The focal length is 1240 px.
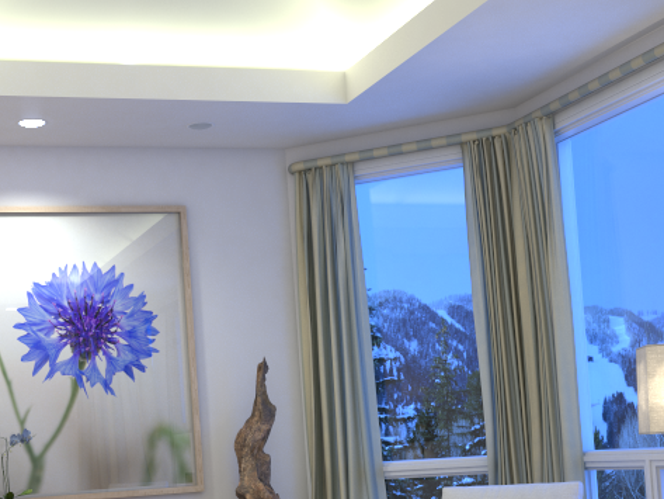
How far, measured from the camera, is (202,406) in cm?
628

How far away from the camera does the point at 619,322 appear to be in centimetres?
560

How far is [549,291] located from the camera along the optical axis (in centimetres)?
589

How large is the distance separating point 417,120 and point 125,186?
1.50 m

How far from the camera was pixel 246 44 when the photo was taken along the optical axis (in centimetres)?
583

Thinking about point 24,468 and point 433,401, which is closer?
point 24,468

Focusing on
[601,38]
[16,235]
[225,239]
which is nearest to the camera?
[601,38]

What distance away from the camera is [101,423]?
605 centimetres

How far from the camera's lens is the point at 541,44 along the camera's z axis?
17.5 feet

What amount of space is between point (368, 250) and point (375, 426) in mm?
915

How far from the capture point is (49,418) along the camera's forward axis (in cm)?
596

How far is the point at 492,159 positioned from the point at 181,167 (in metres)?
1.56

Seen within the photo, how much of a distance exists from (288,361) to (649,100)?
221 centimetres

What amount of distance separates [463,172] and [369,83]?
84 cm

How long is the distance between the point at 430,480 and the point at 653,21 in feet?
7.88

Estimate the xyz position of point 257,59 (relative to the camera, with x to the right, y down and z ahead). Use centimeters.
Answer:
(-35, -87, 592)

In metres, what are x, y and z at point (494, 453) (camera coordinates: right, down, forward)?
(0.79, 0.99, 6.05)

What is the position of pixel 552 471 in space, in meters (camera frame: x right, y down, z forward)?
(1.03, 1.04, 5.83)

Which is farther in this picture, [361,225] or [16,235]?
[361,225]

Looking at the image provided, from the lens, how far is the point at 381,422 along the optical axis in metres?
6.40

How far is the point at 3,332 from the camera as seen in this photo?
5952 millimetres

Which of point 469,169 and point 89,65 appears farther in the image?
point 469,169

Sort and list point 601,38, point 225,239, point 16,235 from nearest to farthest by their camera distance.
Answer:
point 601,38 < point 16,235 < point 225,239
